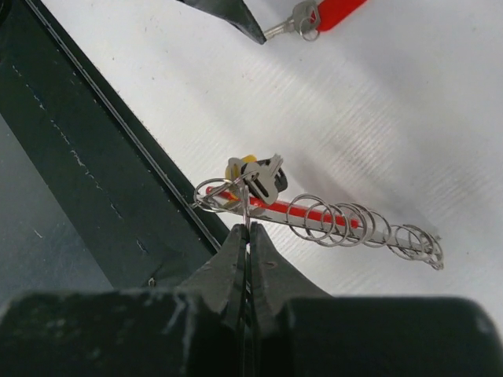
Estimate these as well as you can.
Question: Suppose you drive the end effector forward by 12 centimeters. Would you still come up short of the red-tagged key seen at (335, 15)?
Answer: yes

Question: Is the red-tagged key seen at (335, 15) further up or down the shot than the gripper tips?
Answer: up

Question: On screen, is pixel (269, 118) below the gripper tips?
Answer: no

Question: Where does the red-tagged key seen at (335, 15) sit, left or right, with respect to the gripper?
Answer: right

